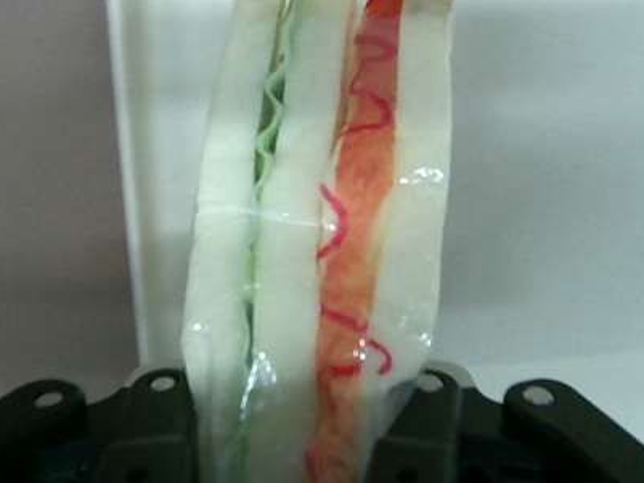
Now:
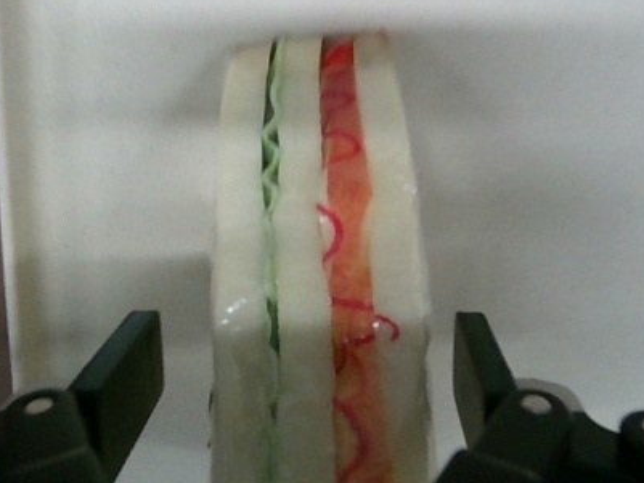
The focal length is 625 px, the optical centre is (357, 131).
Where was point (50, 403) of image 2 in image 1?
on the gripper
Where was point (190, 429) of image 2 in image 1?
hidden
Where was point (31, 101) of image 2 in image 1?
[145, 42]
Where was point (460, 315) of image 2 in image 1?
on the gripper
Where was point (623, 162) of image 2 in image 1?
out of view
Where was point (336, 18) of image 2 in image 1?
out of view
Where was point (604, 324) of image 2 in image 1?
out of view
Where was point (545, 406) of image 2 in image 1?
on the gripper
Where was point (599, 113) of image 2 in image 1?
out of view
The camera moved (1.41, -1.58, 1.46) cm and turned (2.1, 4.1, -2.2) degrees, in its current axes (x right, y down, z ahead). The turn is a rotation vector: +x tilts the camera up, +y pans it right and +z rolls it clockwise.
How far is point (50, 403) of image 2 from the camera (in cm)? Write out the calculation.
In image 1: it moves with the camera, so can't triangulate
Depth by eye ≈ 11.0 cm
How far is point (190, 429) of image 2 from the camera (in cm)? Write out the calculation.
In image 1: hidden, so can't triangulate
Depth by eye ≈ 22.1 cm
